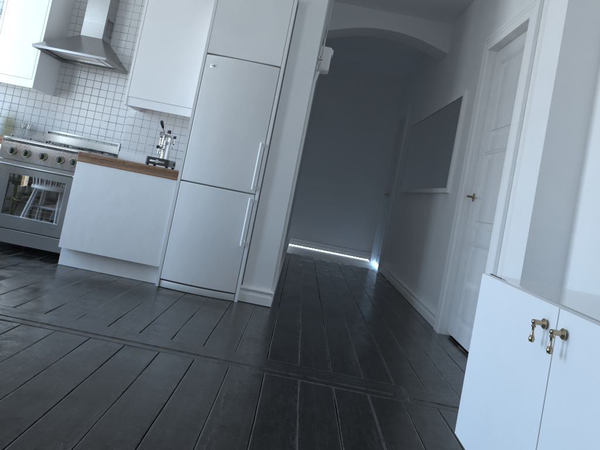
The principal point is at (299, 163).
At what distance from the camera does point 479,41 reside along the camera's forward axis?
15.4 feet

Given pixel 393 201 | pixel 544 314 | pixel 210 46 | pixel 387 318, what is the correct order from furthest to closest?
pixel 393 201
pixel 387 318
pixel 210 46
pixel 544 314

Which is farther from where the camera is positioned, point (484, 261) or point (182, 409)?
point (484, 261)

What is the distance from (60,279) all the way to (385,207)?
5.73 meters

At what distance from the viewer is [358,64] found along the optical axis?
836cm

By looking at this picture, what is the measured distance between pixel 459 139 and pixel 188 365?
10.6ft

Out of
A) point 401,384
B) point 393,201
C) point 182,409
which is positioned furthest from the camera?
point 393,201

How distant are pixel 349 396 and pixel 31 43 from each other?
12.8 ft

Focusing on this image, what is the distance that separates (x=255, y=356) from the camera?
2739 millimetres

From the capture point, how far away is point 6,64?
14.6ft

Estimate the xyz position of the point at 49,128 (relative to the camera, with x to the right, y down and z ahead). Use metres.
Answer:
(-2.33, -0.33, 4.79)

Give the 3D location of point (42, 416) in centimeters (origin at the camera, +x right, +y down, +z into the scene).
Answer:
(-87, 85, 174)

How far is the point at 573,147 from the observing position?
250 centimetres

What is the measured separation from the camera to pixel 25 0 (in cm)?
447

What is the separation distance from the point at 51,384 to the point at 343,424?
45.6 inches

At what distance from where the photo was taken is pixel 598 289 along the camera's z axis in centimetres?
217

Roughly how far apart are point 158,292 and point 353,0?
149 inches

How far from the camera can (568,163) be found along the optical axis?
2.49 meters

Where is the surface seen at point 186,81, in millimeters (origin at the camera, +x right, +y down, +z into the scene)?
(-940, -678, 4280)

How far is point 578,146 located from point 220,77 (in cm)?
249

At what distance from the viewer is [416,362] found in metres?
3.20

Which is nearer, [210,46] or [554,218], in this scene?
[554,218]

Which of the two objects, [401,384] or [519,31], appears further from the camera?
[519,31]
